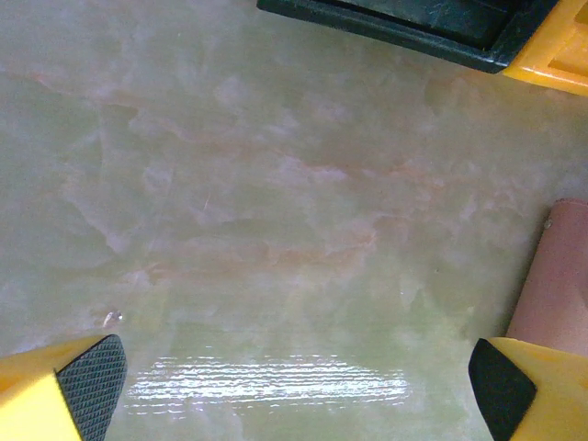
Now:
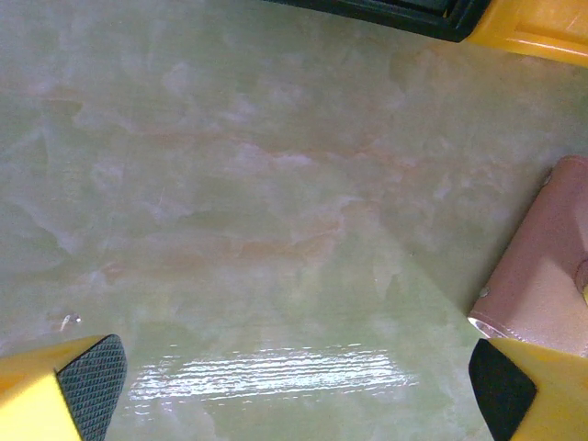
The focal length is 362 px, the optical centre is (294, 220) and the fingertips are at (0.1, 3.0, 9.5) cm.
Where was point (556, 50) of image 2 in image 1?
[581, 85]
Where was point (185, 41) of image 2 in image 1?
[238, 56]
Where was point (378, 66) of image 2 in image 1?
[414, 90]
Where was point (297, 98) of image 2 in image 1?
[338, 116]
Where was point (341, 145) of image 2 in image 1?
[376, 163]
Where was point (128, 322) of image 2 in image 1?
[167, 322]
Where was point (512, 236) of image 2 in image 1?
[531, 260]
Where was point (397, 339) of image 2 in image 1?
[418, 351]
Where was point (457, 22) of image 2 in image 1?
[495, 56]
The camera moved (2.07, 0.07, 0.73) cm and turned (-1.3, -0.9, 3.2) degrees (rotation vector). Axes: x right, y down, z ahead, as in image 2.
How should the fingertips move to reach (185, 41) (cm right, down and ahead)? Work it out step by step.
Same point in image 1: (238, 56)
Lens distortion: small
Corrected for the turn = (238, 56) rotated by (1.3, 0.9, -3.2) degrees = (234, 50)
Shift in x = 234 - 185 = 49 px
Pixels from centre = 234 - 294 = -60 px
Depth = (focal length * move right - pixels from centre * move ahead) / shift = (362 * 2.07 - (-60) * 0.73) / 49 = (749.34 - (-43.8)) / 49 = 793.14 / 49 = 16.2 cm
Right of the camera = (x - centre x) * depth / focal length = (185 - 294) * 16.2 / 362 = -4.9 cm
Down from the camera = (y - centre y) * depth / focal length = (41 - 220) * 16.2 / 362 = -8.0 cm
Offset = (right, down, depth) - fingertips = (-4.9, -8.0, 16.2) - (0.1, 3.0, 9.5) = (-5.0, -11.0, 6.7) cm
Would closing now pinch that exact spot? no
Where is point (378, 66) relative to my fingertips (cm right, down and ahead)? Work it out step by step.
Same point in image 1: (414, 90)
Lens distortion: small
Corrected for the turn = (414, 90) rotated by (1.3, 0.9, -3.2) degrees = (414, 73)
Shift in x = 414 - 378 = 36 px
Pixels from centre = 414 - 294 = 120 px
Depth = (focal length * move right - pixels from centre * move ahead) / shift = (362 * 2.07 - 120 * 0.73) / 36 = (749.34 - 87.6) / 36 = 661.74 / 36 = 18.4 cm
Right of the camera = (x - centre x) * depth / focal length = (378 - 294) * 18.4 / 362 = 4.3 cm
Down from the camera = (y - centre y) * depth / focal length = (66 - 220) * 18.4 / 362 = -7.8 cm
Offset = (right, down, depth) - fingertips = (4.3, -7.8, 18.4) - (0.1, 3.0, 9.5) = (4.2, -10.8, 8.9) cm
Would closing now pinch that exact spot? no
